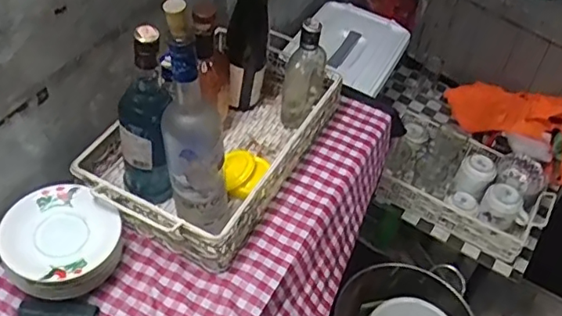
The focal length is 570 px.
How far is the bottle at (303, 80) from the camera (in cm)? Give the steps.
Endpoints: (311, 17), (297, 128)
True size: about 18.5 cm
Size in pixels = sqrt((311 - 297)^2 + (128 - 17)^2) = 112 px
Depth = focal length * true size / size in pixels = 570 * 18.5 / 112 = 94.2 cm
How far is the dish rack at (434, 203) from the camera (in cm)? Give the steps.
Endpoints: (392, 150), (542, 226)
True size: about 40.0 cm
Size in pixels = sqrt((542 - 392)^2 + (226 - 150)^2) = 168 px
Depth = focal length * true size / size in pixels = 570 * 40.0 / 168 = 135.7 cm
